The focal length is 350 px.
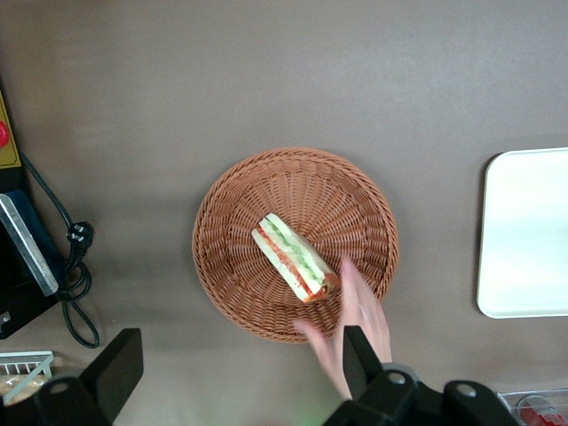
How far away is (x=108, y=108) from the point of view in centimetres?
50.6

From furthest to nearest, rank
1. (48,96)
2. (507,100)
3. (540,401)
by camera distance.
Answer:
(540,401), (48,96), (507,100)

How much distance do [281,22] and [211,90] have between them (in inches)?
5.26

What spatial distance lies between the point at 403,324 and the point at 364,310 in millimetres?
202

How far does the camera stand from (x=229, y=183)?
0.47 m

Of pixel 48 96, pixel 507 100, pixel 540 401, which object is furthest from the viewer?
pixel 540 401

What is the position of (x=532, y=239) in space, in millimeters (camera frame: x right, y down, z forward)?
(375, 33, 521)

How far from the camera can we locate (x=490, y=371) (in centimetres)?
58.5

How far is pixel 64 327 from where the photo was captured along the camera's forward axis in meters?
0.61

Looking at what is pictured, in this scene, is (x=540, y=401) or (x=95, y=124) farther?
(x=540, y=401)

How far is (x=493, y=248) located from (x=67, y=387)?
0.57 meters

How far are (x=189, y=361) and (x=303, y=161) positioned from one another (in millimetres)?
410

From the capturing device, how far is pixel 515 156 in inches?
19.33

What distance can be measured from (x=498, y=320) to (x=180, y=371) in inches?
21.71

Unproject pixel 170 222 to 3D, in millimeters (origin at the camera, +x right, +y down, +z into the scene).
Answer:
(-183, 8, 545)

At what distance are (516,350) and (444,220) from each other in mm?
266

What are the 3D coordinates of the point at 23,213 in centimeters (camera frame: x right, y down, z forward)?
(-39.4, -0.6, 51.2)

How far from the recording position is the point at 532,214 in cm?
51.1

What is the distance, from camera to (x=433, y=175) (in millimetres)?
507

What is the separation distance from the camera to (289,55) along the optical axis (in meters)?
0.47

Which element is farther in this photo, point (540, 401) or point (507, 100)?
point (540, 401)

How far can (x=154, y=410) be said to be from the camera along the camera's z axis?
0.64m
